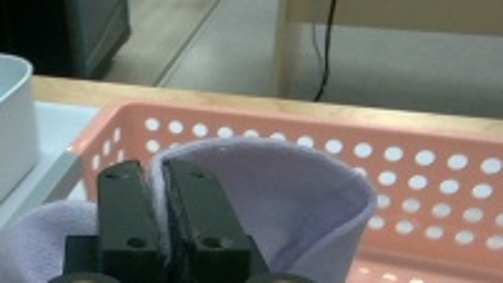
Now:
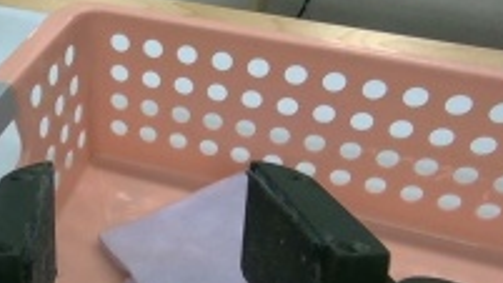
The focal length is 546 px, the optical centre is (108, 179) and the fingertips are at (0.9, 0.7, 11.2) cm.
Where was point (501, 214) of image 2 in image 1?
[475, 239]
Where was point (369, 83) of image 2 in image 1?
[358, 146]
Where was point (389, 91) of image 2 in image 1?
[373, 151]
